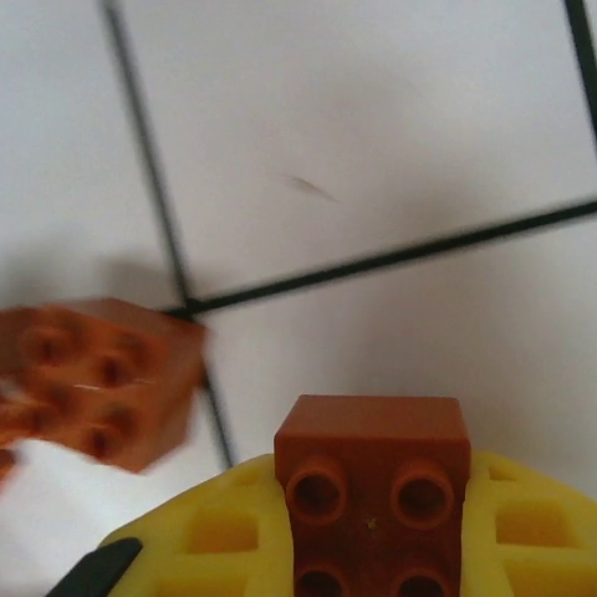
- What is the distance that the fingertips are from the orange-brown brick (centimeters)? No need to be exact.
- About 2 cm.
